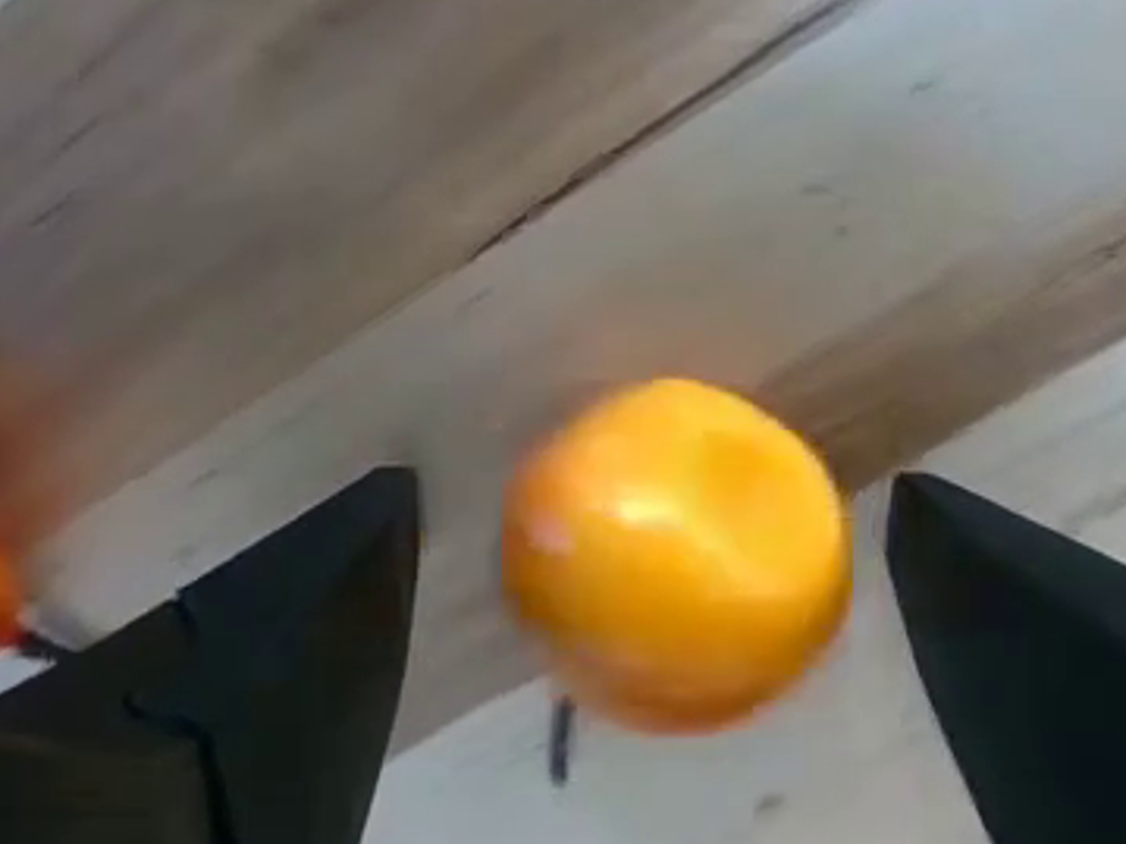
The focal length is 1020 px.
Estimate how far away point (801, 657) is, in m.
0.095
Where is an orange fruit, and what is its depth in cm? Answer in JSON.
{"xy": [672, 512], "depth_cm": 9.1}
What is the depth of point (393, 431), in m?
0.108
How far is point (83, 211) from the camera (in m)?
0.100
